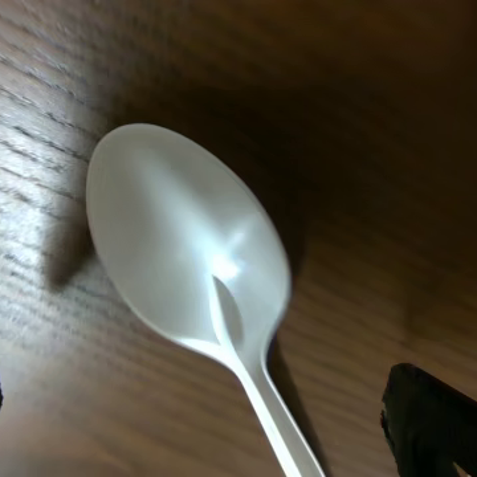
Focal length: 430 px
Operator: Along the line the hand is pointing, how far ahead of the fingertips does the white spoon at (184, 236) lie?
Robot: 1.7 cm
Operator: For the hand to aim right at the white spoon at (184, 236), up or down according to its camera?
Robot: Up
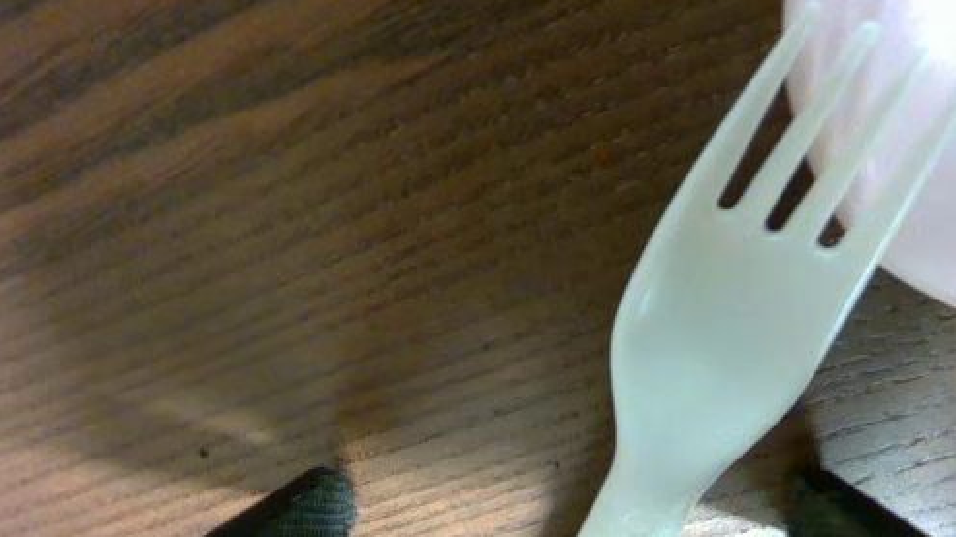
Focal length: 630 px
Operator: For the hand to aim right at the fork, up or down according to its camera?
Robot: Up
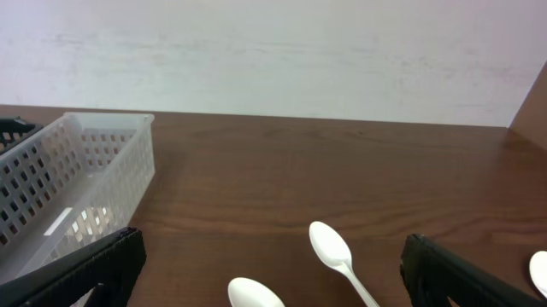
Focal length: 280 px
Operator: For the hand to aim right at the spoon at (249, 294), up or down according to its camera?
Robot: Down
